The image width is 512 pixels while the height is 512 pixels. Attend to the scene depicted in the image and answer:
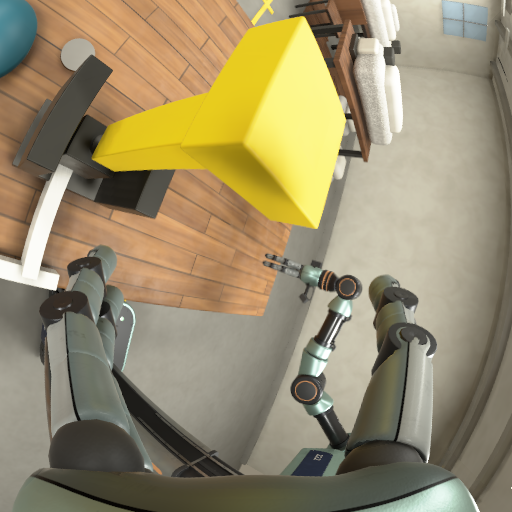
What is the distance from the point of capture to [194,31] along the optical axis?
468 mm

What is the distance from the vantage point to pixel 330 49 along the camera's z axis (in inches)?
112.45

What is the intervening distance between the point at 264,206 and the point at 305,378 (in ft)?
2.104

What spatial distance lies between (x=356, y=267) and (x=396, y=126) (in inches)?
85.35

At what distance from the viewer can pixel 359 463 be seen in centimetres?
3.9

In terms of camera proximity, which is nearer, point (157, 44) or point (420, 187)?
point (157, 44)

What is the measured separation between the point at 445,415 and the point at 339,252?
299.5 centimetres

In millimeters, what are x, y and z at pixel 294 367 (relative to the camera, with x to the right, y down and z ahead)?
(593, 1719, 3715)

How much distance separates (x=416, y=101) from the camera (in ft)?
12.015

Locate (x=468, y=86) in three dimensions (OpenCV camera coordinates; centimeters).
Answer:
(424.9, -338.9, 312.7)

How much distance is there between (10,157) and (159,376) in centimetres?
182.4

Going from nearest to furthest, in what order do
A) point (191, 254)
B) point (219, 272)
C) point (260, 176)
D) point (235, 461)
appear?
point (260, 176) < point (191, 254) < point (219, 272) < point (235, 461)

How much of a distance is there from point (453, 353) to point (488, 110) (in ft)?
14.367

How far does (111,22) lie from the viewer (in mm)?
305

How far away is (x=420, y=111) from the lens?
141.54 inches

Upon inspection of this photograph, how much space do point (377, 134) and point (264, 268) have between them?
2.064 m

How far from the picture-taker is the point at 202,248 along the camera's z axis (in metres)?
0.714

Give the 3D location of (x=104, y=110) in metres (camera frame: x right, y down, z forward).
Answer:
(-0.289, -0.278, 0.382)

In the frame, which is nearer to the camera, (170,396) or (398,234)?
(170,396)

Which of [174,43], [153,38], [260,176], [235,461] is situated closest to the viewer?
[260,176]

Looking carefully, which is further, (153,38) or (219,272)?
(219,272)

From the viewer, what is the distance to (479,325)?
8.355 feet

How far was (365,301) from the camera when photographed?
3.469 metres
